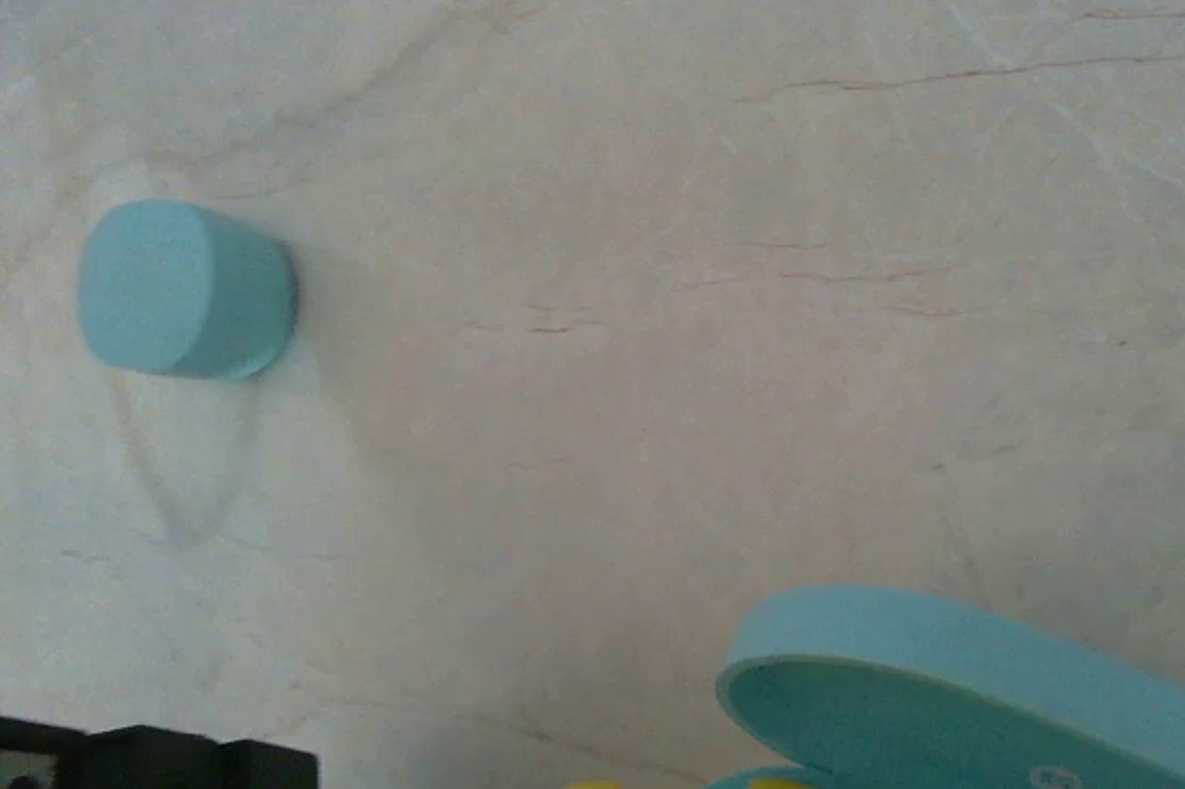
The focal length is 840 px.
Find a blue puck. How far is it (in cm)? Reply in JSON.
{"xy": [182, 288], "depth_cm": 18.7}
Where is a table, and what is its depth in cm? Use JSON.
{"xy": [747, 363], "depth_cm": 14.5}
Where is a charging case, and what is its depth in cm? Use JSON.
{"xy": [1002, 747], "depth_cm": 8.4}
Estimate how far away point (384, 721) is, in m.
0.188
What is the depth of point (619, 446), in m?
0.158
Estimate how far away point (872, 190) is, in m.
0.134
